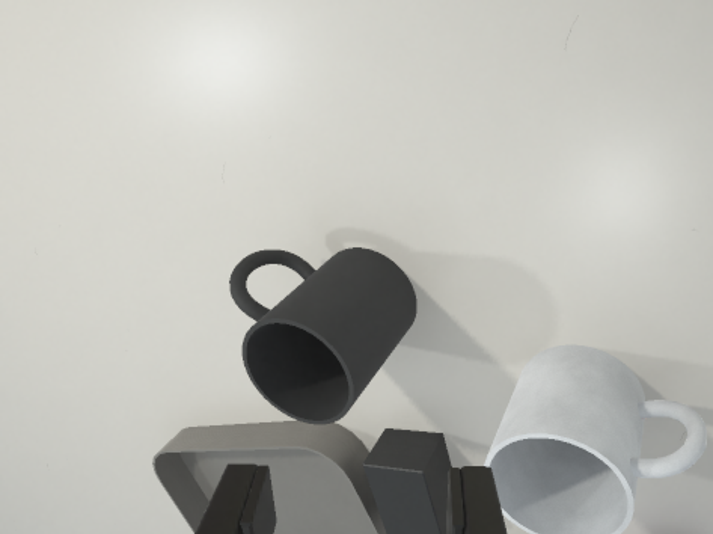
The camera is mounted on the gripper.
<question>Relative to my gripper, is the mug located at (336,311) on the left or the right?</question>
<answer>left</answer>
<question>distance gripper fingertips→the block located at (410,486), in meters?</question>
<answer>0.33</answer>
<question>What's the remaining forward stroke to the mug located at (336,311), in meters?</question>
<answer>0.21</answer>
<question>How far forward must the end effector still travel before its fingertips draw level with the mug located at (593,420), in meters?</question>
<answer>0.16</answer>
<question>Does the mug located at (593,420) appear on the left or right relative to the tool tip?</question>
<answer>right</answer>
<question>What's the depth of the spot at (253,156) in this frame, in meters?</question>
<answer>0.40</answer>
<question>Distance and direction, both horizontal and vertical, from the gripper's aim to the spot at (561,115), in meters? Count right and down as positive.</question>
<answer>+0.09, -0.02</answer>
